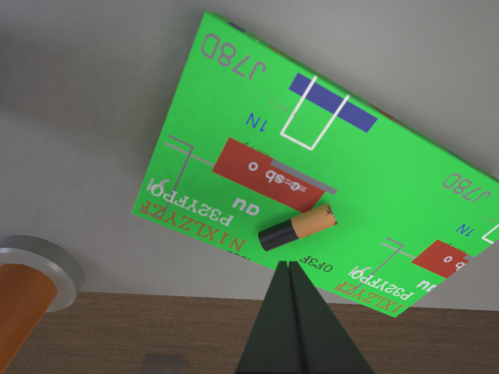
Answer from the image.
(1) Does the end effector need a leftward or rightward shift to align with the battery?
Solution: Right
(2) Does the end effector need a leftward or rightward shift to align with the box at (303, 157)?
Solution: Right
(3) Does the end effector need a leftward or rightward shift to align with pixel (309, 222)?
Solution: Right
(4) Does the end effector need a leftward or rightward shift to align with pixel (206, 248)?
Solution: Left
(5) Does the end effector need a leftward or rightward shift to align with pixel (451, 148)?
Solution: Right
(6) What's the camera's distance to the battery?
Solution: 174 mm
(7) Compute the depth of pixel (451, 148) in camera coordinates.
Solution: 204 mm
